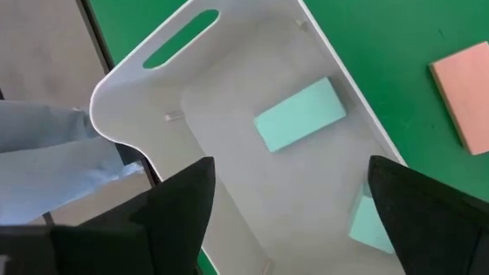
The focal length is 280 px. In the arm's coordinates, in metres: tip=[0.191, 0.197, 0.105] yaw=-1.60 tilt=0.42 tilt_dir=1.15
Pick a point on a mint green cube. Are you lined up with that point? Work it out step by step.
Mint green cube: at (311, 109)
Going straight down, the gripper lands at: (327, 124)
Error right in the image ≈ -0.010 m
Error up in the image ≈ 0.010 m
Image right, in the arm's axes = (cos(yaw), sin(yaw)) = (cos(-1.60), sin(-1.60)) = (-0.029, -1.000)
Image up, in the arm's axes = (-sin(yaw), cos(yaw)) = (1.000, -0.029)
Move = error right × image right + error up × image up = -0.010 × (-0.029, -1.000) + 0.010 × (1.000, -0.029) = (0.010, 0.010) m
Goal = tip + move = (0.191, 0.197) + (0.010, 0.010) = (0.201, 0.207) m
Length of the move = √(0.010² + 0.010²) = 0.014 m
Lined up (within 0.02 m)? 0.014 < 0.02, so yes
